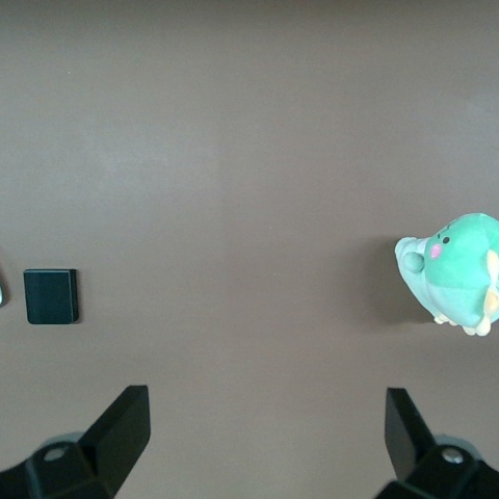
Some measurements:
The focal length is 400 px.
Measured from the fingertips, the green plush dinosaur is 31 centimeters away.
